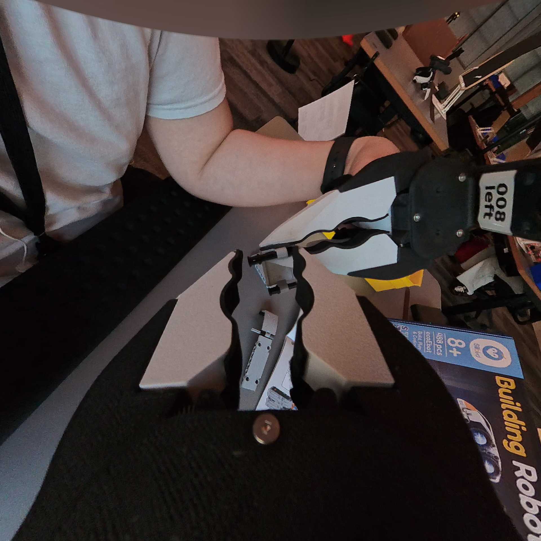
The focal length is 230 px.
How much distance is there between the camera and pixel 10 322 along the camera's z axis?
20.7 centimetres

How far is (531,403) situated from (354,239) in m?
4.176

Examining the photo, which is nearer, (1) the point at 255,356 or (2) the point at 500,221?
(2) the point at 500,221

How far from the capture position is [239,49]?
1982 mm

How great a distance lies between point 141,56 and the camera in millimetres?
193

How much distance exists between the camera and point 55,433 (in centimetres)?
21.2

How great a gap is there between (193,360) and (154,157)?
55.57 inches

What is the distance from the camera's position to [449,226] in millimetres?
170

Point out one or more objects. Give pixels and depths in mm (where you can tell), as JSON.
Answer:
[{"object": "blue box", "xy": [468, 380], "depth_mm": 318}, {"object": "yellow bin", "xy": [395, 282]}]

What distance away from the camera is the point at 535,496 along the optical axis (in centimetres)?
23.5

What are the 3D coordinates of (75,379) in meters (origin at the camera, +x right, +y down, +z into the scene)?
(-0.199, 0.111, 0.232)

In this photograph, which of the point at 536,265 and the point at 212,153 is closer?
the point at 212,153

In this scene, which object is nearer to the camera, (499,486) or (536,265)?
(499,486)

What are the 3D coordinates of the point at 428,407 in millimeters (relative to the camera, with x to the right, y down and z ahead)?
(40, 35, 58)

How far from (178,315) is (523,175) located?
0.194 meters

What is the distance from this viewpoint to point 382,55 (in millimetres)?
1224

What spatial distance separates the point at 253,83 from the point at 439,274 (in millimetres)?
2697

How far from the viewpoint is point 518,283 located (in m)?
1.925
